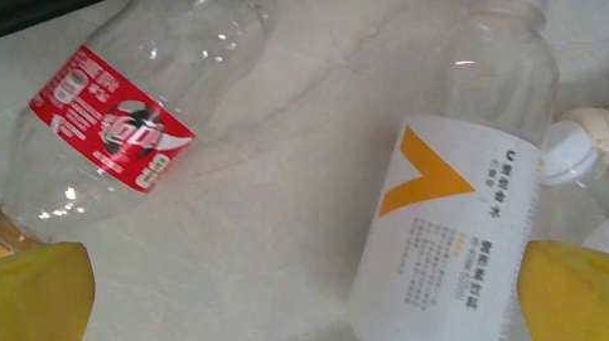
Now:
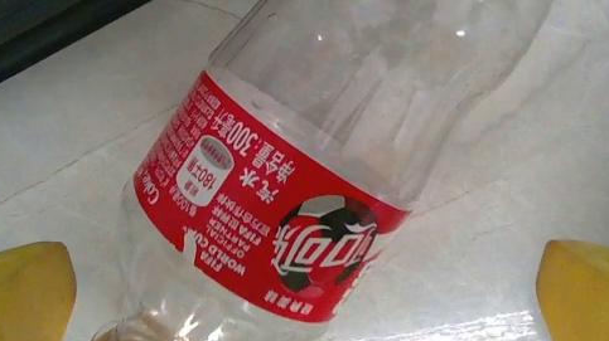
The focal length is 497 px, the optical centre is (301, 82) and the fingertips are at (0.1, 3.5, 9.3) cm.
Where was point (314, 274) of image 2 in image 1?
[124, 147]
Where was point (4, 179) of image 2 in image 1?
out of view
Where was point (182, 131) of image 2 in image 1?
[62, 71]
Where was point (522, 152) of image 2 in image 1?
[288, 134]
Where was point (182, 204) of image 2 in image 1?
[55, 103]
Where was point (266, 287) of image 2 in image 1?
[95, 148]
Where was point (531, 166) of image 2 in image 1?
[293, 144]
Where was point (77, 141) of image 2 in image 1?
out of view
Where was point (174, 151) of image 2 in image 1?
[56, 80]
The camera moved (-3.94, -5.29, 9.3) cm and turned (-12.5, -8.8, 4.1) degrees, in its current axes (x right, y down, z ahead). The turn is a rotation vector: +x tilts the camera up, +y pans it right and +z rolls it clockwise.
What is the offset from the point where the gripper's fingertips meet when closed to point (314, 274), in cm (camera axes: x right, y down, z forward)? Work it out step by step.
Match in image 1: (124, 147)
Lens distortion: small
Without the rotation = (124, 147) rotated by (12.5, 8.8, -4.1) degrees = (208, 47)
Shift in y = 47 - 274 = -227 px
Pixels from centre = 47 - 82 = -35 px
Depth = (focal length · move down - pixels from centre · move ahead) / shift = (497 · (-5.29) - (-35) · 9.3) / (-227) = (-2629.13 - (-325.5)) / (-227) = -2303.63 / (-227) = 10.1 cm
Right of the camera = (x - centre x) · depth / focal length = (314 - 301) · 10.1 / 497 = 0.3 cm
Down from the camera = (y - centre y) · depth / focal length = (274 - 82) · 10.1 / 497 = 3.9 cm
Offset = (right, down, depth) - fingertips = (0.3, 3.9, 10.1) - (0.1, 3.5, 9.3) = (0.2, 0.4, 0.8) cm
If I closed now, would that point be between the fingertips? maybe
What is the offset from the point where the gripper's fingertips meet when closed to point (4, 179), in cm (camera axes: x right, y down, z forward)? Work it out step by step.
Match in image 1: out of view, so can't triangulate
Estimated depth ≈ 15.6 cm
Right of the camera ≈ -9.5 cm
Down from the camera ≈ 3.1 cm
Offset = (right, down, depth) - fingertips = (-9.5, 3.1, 15.6) - (0.1, 3.5, 9.3) = (-9.6, -0.4, 6.3) cm
If I closed now, would that point be between the fingertips? no
